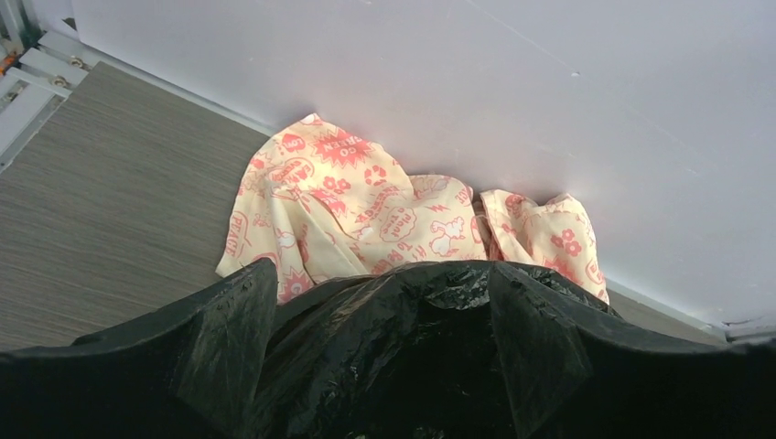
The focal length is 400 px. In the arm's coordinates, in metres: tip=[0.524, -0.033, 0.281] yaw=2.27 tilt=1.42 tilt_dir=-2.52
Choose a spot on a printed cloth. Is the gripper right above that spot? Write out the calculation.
Printed cloth: pixel (335, 215)
Spot straight below the gripper: (249, 372)
Gap right in the image ~ 0.052 m
Gap up in the image ~ 0.154 m
Image right, in the arm's axes = (cos(yaw), sin(yaw)) = (cos(2.27), sin(2.27)) = (-0.644, 0.765)
Image up, in the arm's axes = (-sin(yaw), cos(yaw)) = (-0.765, -0.644)
Move = gap right * image right + gap up * image up = 0.052 * (-0.644, 0.765) + 0.154 * (-0.765, -0.644) = (-0.151, -0.059) m
Goal = tip + move = (0.524, -0.033) + (-0.151, -0.059) = (0.373, -0.092) m
Distance to move = sqrt((-0.151)**2 + (-0.059)**2) = 0.162 m
Lined up (within 0.02 m)? 0.162 >= 0.02, so no
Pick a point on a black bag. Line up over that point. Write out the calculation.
Black bag: pixel (512, 384)
Spot straight below the gripper: (249, 372)
Gap right in the image ~ 0.029 m
Gap up in the image ~ -0.043 m
Image right, in the arm's axes = (cos(yaw), sin(yaw)) = (cos(2.27), sin(2.27)) = (-0.644, 0.765)
Image up, in the arm's axes = (-sin(yaw), cos(yaw)) = (-0.765, -0.644)
Move = gap right * image right + gap up * image up = 0.029 * (-0.644, 0.765) + (-0.043) * (-0.765, -0.644) = (0.014, 0.050) m
Goal = tip + move = (0.524, -0.033) + (0.014, 0.050) = (0.538, 0.017) m
Distance to move = sqrt(0.014**2 + 0.050**2) = 0.052 m
Already lined up (within 0.02 m)? 0.052 >= 0.02, so no
